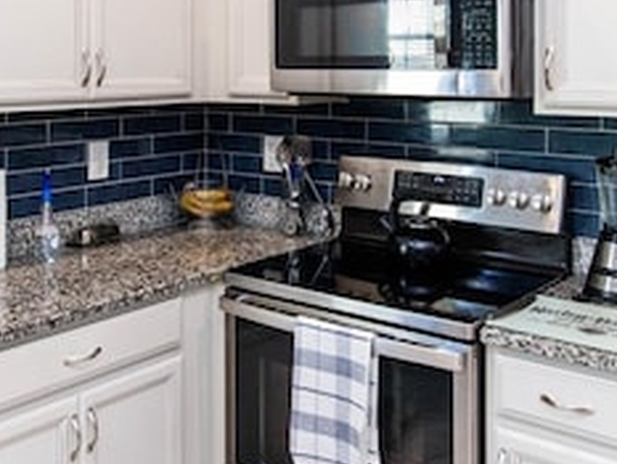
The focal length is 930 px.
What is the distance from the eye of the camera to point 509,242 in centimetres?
259

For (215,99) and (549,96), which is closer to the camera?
(549,96)

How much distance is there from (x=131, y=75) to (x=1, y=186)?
50 centimetres

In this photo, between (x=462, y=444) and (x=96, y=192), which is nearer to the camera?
(x=462, y=444)

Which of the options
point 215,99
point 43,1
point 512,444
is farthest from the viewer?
point 215,99

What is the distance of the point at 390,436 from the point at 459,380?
0.25m

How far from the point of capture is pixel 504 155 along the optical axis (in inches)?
103

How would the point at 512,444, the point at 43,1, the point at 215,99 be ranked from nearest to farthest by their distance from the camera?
the point at 512,444 < the point at 43,1 < the point at 215,99

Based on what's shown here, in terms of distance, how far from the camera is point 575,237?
2.52 metres

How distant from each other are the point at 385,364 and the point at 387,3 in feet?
2.97

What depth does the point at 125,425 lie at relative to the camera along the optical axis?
2323 mm

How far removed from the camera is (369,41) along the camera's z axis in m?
2.41

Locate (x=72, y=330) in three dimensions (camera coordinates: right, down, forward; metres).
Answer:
(-0.55, 0.23, 2.14)

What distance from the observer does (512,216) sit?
2.56m

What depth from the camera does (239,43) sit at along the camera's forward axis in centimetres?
288

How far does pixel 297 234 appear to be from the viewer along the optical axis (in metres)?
3.06

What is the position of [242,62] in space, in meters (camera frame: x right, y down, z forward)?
(-0.21, -0.53, 2.88)

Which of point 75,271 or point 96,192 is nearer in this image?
point 75,271

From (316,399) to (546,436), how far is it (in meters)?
0.54

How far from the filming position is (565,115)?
2462 mm

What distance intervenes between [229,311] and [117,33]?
864mm

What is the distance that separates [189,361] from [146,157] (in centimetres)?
96

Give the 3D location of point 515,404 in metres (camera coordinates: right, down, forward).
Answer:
(0.44, 0.36, 2.00)
